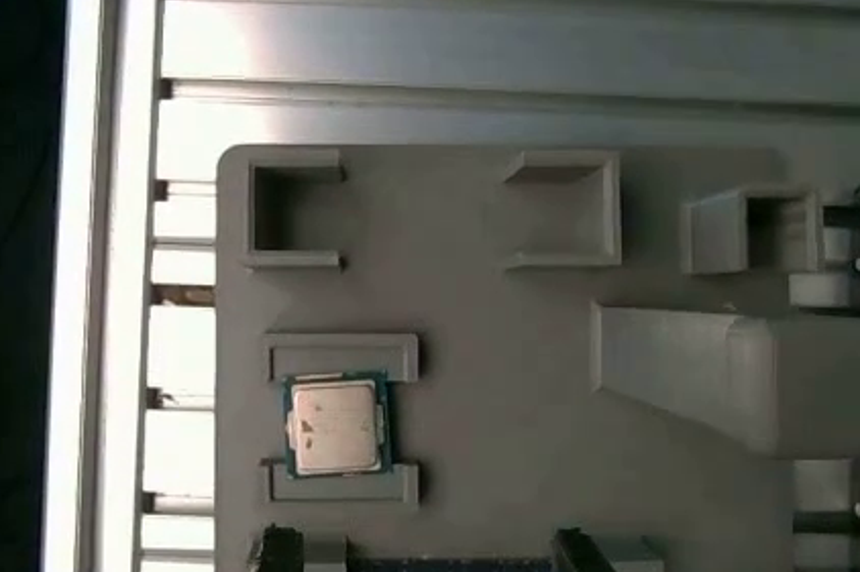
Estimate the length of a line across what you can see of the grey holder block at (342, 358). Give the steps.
True span ≈ 5.6 cm
Edge pixels: (263, 358), (418, 358)
Span in pixels = 418 − 263 = 155 px
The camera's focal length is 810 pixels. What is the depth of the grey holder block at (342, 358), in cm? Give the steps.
Distance = focal length × true span / span in pixels = 810 × 5.6 / 155 = 29.3 cm
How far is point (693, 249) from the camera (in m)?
0.300
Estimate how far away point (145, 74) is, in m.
0.311
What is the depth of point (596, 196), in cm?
27.7
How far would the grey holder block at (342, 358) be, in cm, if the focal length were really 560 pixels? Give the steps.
Distance = focal length × true span / span in pixels = 560 × 5.6 / 155 = 20.2 cm
